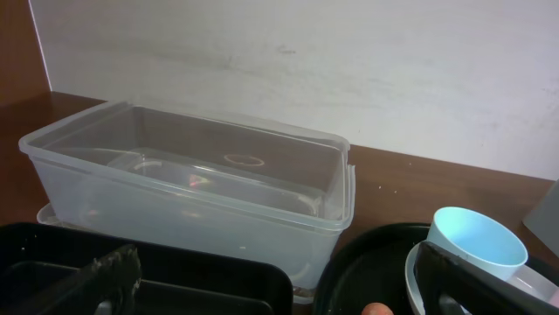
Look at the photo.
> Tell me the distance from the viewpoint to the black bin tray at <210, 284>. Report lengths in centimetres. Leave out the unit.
27.1
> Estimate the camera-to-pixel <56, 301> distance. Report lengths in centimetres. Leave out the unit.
6.1
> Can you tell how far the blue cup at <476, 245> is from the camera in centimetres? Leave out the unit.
29.4
